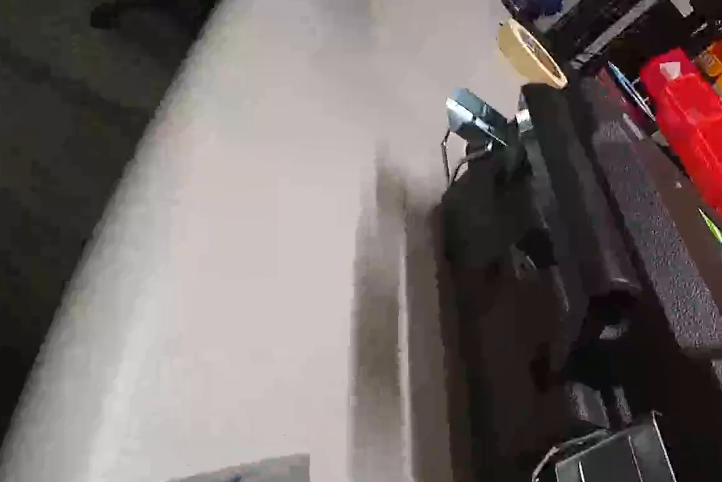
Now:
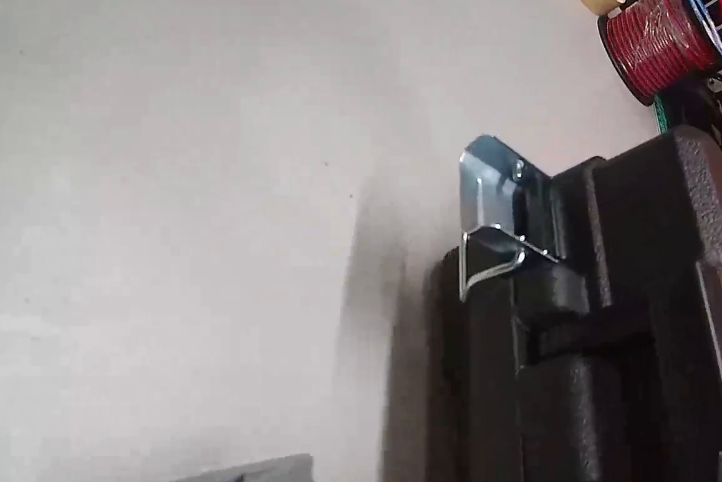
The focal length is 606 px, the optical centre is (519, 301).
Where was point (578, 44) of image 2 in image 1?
hidden
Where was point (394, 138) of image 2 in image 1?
hidden
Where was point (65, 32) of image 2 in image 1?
[302, 122]
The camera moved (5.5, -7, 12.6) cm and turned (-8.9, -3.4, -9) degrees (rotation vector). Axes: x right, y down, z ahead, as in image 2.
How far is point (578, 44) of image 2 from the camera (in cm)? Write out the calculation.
Match in image 1: hidden, so can't triangulate
Estimated depth ~ 49.1 cm
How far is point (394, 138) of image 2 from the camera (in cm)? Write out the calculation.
Match in image 1: hidden, so can't triangulate
Estimated depth ~ 24.7 cm
